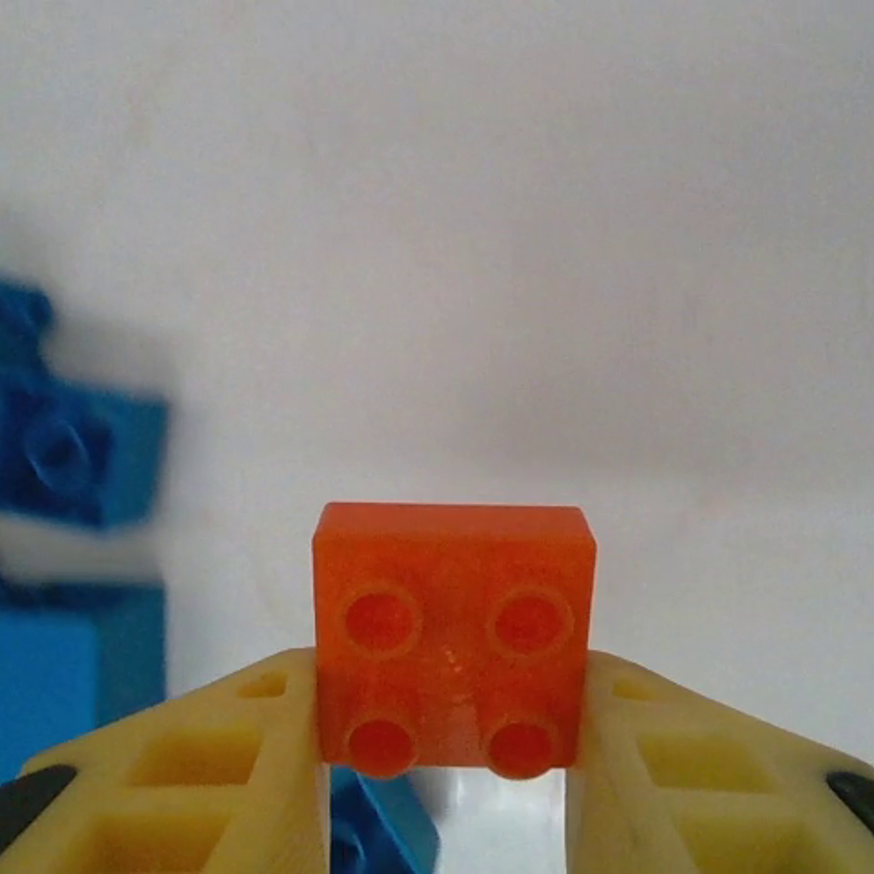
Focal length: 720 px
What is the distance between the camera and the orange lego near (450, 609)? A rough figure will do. Roughly 8 cm.
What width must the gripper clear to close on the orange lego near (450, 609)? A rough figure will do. I'd put it at 3 cm.
